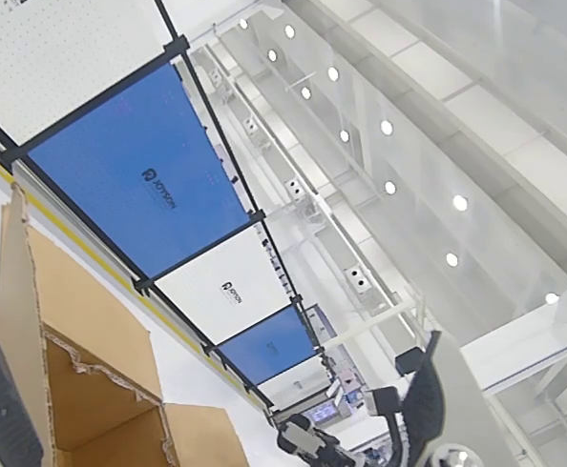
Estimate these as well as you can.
The camera's distance to the point at x=351, y=379 comes out to 6.70 m.
Between the box at x=120, y=383 and the point at x=305, y=399, the one more in the foreground is the box at x=120, y=383.
The estimated distance from the box at x=120, y=383 to the point at x=519, y=57 is 6.41 m.
The point at x=519, y=57 is at a depth of 5.86 m.
